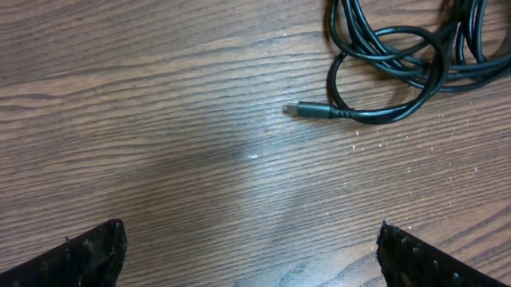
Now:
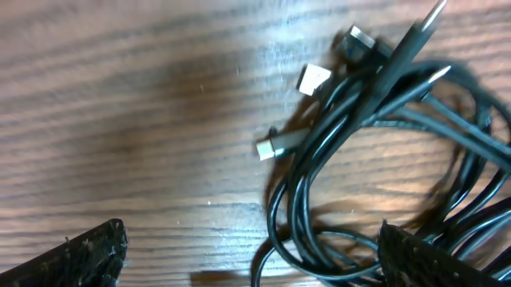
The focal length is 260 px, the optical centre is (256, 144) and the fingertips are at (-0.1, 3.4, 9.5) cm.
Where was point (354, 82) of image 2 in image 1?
out of view
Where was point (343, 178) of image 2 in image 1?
[373, 4]
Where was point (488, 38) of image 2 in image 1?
out of view
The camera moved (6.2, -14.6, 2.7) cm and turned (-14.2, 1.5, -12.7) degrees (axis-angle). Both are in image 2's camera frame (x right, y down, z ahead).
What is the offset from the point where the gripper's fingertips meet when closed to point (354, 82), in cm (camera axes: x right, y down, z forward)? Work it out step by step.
Match in image 1: out of view, so can't triangulate
Estimated depth ~ 11.1 cm
Right of the camera = (x - centre x) * depth / focal length = (354 - 256) * 11.1 / 260 = 4.2 cm
Down from the camera = (y - centre y) * depth / focal length = (82 - 144) * 11.1 / 260 = -2.6 cm
From the fingertips = (right, down, depth) - fingertips = (4.2, -2.6, 11.1) - (-0.1, 3.4, 9.5) = (4.3, -6.0, 1.6) cm
Between the fingers? no
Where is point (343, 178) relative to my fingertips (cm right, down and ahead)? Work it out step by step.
Match in image 1: (373, 4)
Lens distortion: small
With the camera's turn undone = (373, 4) rotated by (14.2, -1.5, 12.7) degrees = (424, -54)
Shift in y = -54 - 178 = -232 px
Pixels from centre = -54 - 144 = -198 px
Depth = (focal length * move down - pixels from centre * move ahead) / shift = (260 * (-14.6) - (-198) * 2.7) / (-232) = (-3796 - (-534.6)) / (-232) = -3261.4 / (-232) = 14.1 cm
Right of the camera = (x - centre x) * depth / focal length = (343 - 256) * 14.1 / 260 = 4.7 cm
Down from the camera = (y - centre y) * depth / focal length = (178 - 144) * 14.1 / 260 = 1.8 cm
From the fingertips = (right, down, depth) - fingertips = (4.7, 1.8, 14.1) - (-0.1, 3.4, 9.5) = (4.8, -1.6, 4.6) cm
Between the fingers? no
